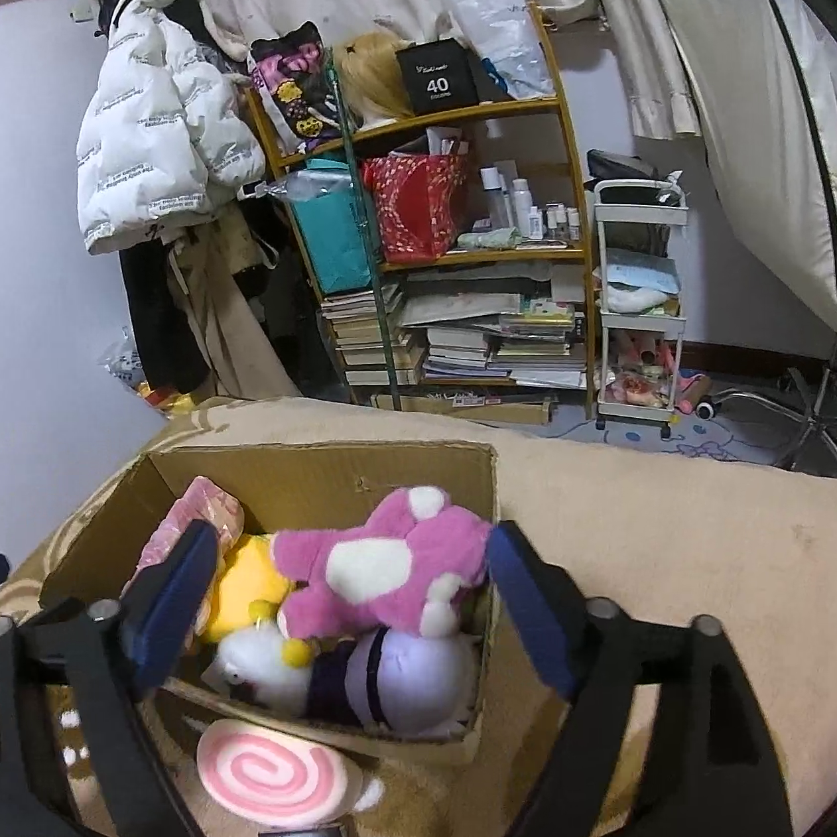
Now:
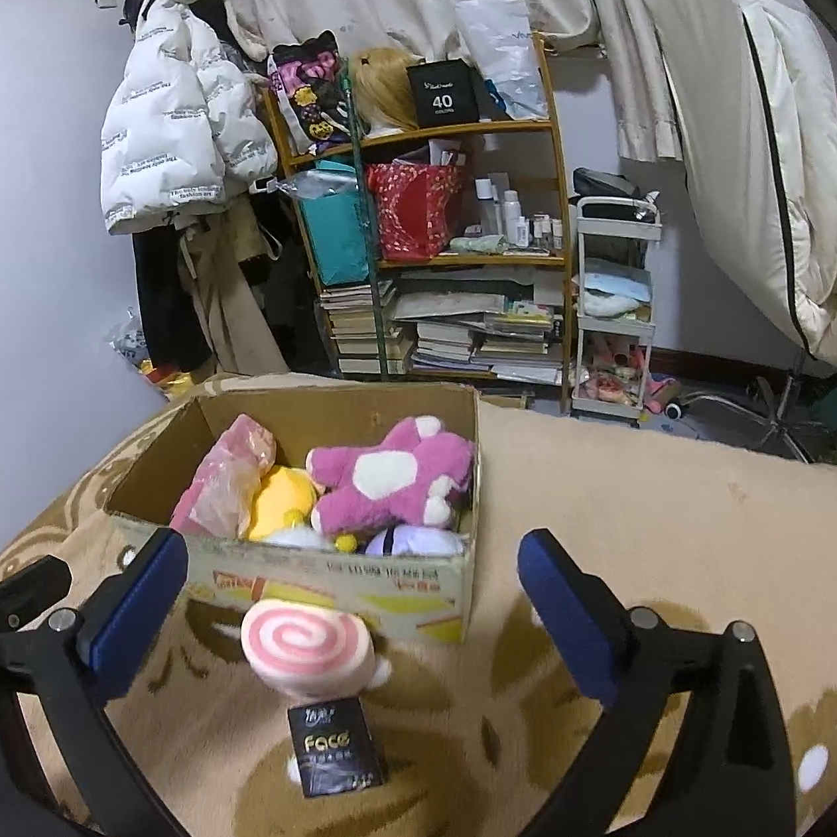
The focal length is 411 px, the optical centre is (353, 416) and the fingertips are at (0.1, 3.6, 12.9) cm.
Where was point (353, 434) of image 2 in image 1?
[334, 502]
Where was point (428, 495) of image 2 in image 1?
[427, 598]
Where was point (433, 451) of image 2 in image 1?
[433, 539]
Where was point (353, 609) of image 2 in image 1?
[328, 741]
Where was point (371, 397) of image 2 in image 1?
[352, 457]
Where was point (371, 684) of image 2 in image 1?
[356, 808]
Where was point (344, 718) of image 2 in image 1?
out of view
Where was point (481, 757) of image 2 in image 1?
out of view
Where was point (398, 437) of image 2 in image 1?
[387, 517]
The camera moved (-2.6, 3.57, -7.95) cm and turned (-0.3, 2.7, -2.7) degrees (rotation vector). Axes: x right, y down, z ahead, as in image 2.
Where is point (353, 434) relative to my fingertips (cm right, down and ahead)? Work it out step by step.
Same point in image 1: (334, 502)
Lens distortion: small
Corrected for the turn = (334, 502) rotated by (0.3, -2.7, 2.7) degrees = (311, 499)
Shift in y = 499 - 434 = 65 px
Pixels from centre = 499 - 416 = 83 px
Depth = (focal length · move down - pixels from centre · move ahead) / shift = (411 · 3.57 - 83 · (-7.95)) / 65 = (1467.27 - (-659.85)) / 65 = 2127.12 / 65 = 32.7 cm
Right of the camera = (x - centre x) · depth / focal length = (353 - 353) · 32.7 / 411 = 0.0 cm
Down from the camera = (y - centre y) · depth / focal length = (434 - 416) · 32.7 / 411 = 1.4 cm
From the fingertips = (right, down, depth) - fingertips = (0.0, 1.4, 32.7) - (0.1, 3.6, 12.9) = (-0.1, -2.2, 19.8) cm
Between the fingers? no
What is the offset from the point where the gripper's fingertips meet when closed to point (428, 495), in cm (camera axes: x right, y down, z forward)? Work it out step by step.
Same point in image 1: (427, 598)
Lens distortion: too large to triangulate
Depth by eye ≈ 26.3 cm
Right of the camera ≈ 4.9 cm
Down from the camera ≈ 5.2 cm
From the fingertips = (right, down, depth) - fingertips = (4.9, 5.2, 26.3) - (0.1, 3.6, 12.9) = (4.8, 1.6, 13.4) cm
Between the fingers? no
